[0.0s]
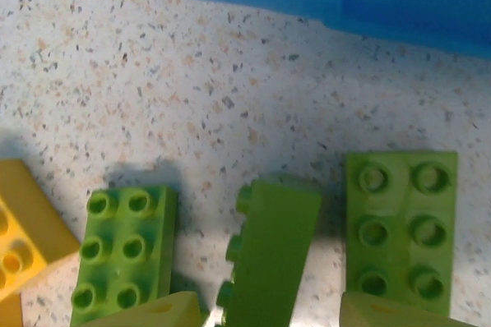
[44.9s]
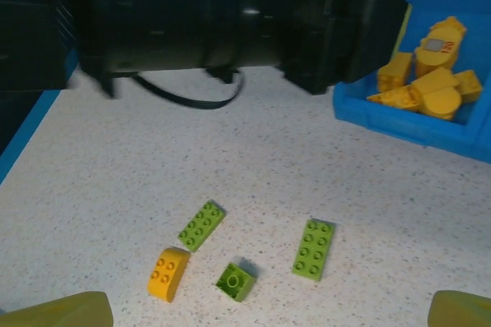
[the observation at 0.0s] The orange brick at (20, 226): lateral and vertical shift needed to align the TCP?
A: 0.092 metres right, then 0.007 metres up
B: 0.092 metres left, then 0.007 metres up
B: 0.092 metres left, then 0.007 metres up
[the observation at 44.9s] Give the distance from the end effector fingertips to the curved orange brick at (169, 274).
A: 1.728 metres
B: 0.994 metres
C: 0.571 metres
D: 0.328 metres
D: 0.328 metres
